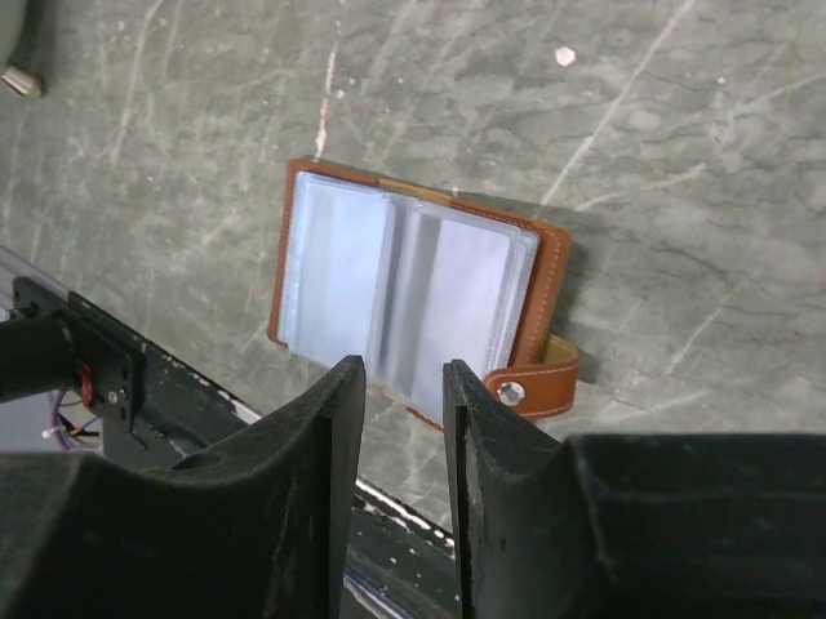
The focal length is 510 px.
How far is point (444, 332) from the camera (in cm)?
22.1
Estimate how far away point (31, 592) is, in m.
0.03
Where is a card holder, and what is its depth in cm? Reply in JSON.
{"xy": [411, 277], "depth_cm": 23.1}
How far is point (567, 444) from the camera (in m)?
0.03
